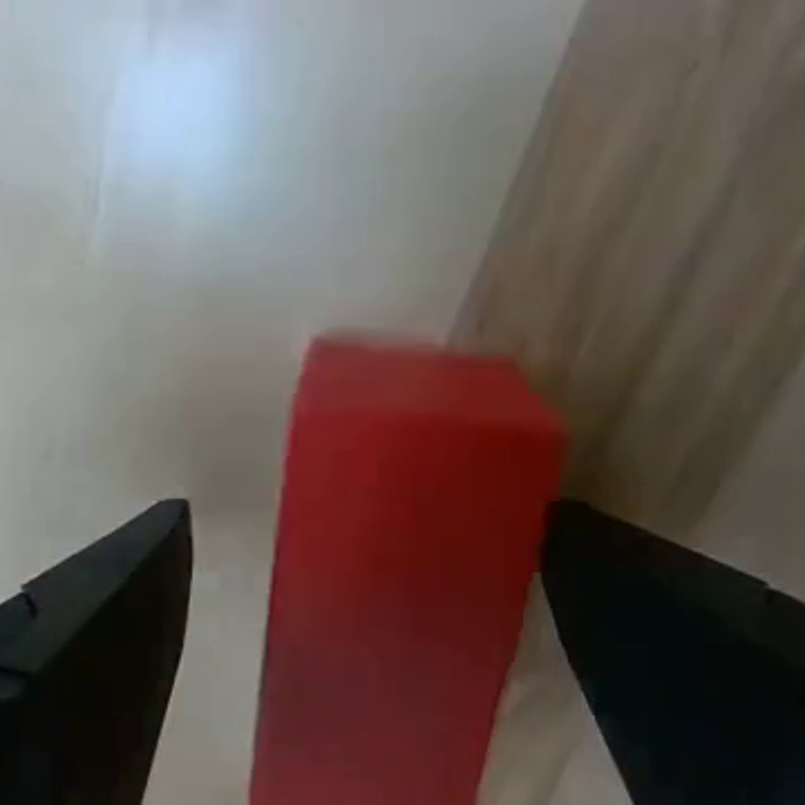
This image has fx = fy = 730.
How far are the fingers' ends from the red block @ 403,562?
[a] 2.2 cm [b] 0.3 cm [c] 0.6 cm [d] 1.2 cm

a

